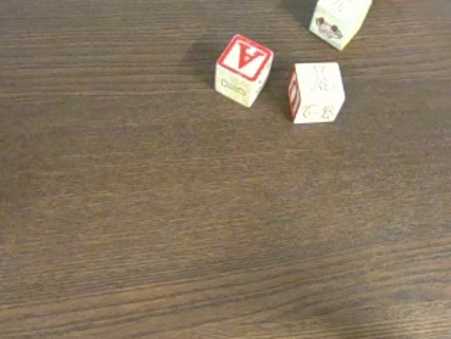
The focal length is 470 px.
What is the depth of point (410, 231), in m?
0.32
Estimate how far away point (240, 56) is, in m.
0.32
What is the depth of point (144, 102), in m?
0.33
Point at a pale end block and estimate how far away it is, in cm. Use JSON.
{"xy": [244, 62], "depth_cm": 31.5}
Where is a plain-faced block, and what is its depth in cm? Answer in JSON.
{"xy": [315, 84], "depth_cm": 31.5}
